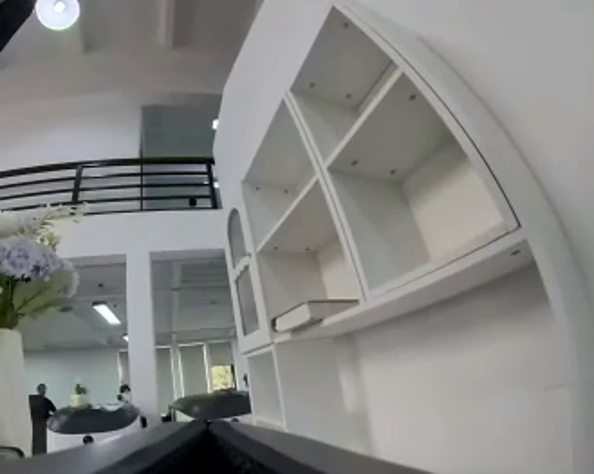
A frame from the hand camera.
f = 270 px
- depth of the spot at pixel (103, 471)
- 4.2 cm
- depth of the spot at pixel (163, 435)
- 6.9 cm
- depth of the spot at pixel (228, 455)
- 7.2 cm
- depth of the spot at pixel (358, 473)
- 6.1 cm
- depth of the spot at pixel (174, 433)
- 7.2 cm
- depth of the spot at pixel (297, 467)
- 6.2 cm
